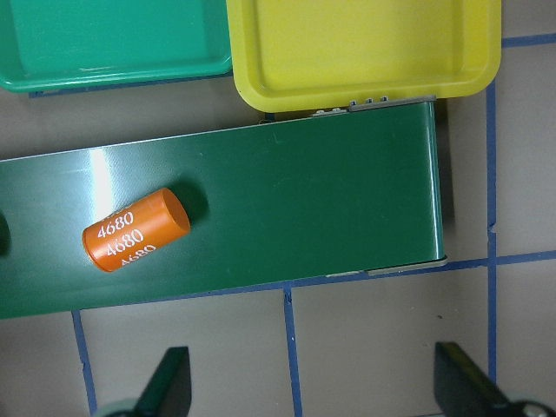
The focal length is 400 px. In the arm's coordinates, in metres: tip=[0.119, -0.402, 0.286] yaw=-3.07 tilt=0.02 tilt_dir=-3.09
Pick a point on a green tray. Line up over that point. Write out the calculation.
Green tray: at (325, 195)
Where the gripper would land: (289, 242)
Offset right in the image ~ 0.035 m
Offset up in the image ~ 0.045 m
Image right, in the arm's axes = (cos(yaw), sin(yaw)) = (cos(-3.07), sin(-3.07)) = (-0.997, -0.072)
Image up, in the arm's axes = (-sin(yaw), cos(yaw)) = (0.072, -0.997)
Move = offset right * image right + offset up * image up = 0.035 * (-0.997, -0.072) + 0.045 * (0.072, -0.997) = (-0.032, -0.047) m
Target = tip + move = (0.119, -0.402) + (-0.032, -0.047) = (0.087, -0.449) m
Distance to move = sqrt((-0.032)**2 + (-0.047)**2) = 0.057 m
Lined up before moving (within 0.02 m)? 0.057 >= 0.02, so no
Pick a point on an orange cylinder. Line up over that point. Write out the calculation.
Orange cylinder: at (155, 221)
Where the gripper would land: (289, 242)
Offset right in the image ~ -0.117 m
Offset up in the image ~ 0.027 m
Image right, in the arm's axes = (cos(yaw), sin(yaw)) = (cos(-3.07), sin(-3.07)) = (-0.997, -0.072)
Image up, in the arm's axes = (-sin(yaw), cos(yaw)) = (0.072, -0.997)
Move = offset right * image right + offset up * image up = -0.117 * (-0.997, -0.072) + 0.027 * (0.072, -0.997) = (0.119, -0.018) m
Target = tip + move = (0.119, -0.402) + (0.119, -0.018) = (0.238, -0.420) m
Distance to move = sqrt(0.119**2 + (-0.018)**2) = 0.120 m
Lined up before moving (within 0.02 m)? 0.120 >= 0.02, so no
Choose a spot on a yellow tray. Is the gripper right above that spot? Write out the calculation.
Yellow tray: at (306, 54)
Where the gripper would land: (289, 242)
Offset right in the image ~ 0.023 m
Offset up in the image ~ 0.188 m
Image right, in the arm's axes = (cos(yaw), sin(yaw)) = (cos(-3.07), sin(-3.07)) = (-0.997, -0.072)
Image up, in the arm's axes = (-sin(yaw), cos(yaw)) = (0.072, -0.997)
Move = offset right * image right + offset up * image up = 0.023 * (-0.997, -0.072) + 0.188 * (0.072, -0.997) = (-0.009, -0.189) m
Target = tip + move = (0.119, -0.402) + (-0.009, -0.189) = (0.110, -0.591) m
Distance to move = sqrt((-0.009)**2 + (-0.189)**2) = 0.189 m
Lined up (within 0.02 m)? 0.189 >= 0.02, so no
